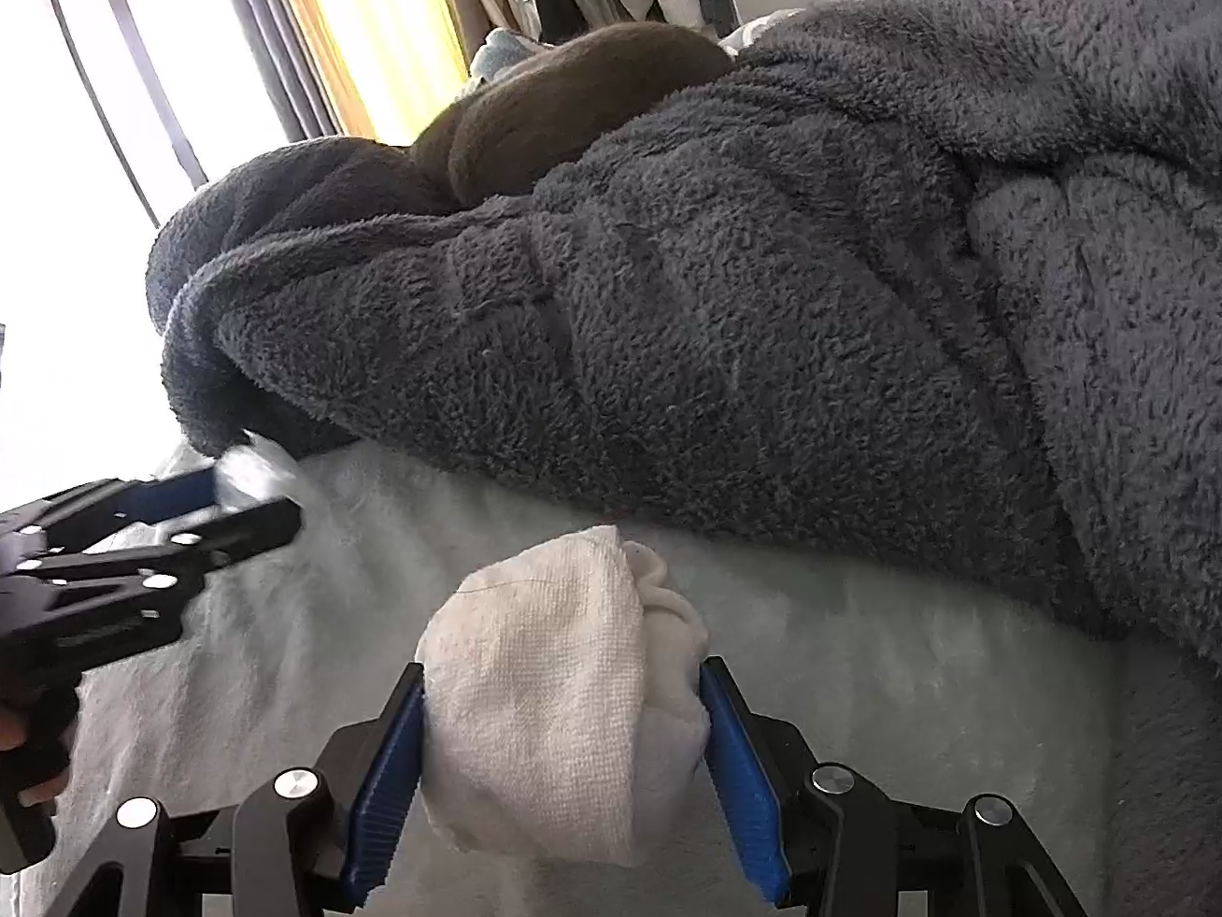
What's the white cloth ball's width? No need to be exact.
Probably around 5 centimeters.
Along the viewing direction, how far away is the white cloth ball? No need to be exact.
The depth is 9 centimeters.
